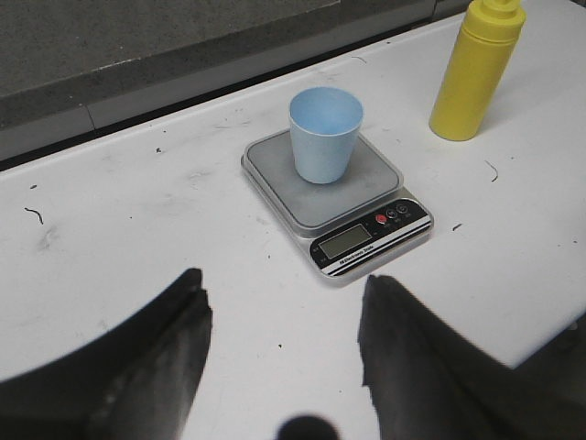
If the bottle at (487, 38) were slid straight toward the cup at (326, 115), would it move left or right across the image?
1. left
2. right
1. left
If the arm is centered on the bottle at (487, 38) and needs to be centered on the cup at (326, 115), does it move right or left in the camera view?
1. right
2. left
2. left
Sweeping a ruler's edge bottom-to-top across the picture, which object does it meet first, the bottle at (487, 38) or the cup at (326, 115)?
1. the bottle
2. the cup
2. the cup
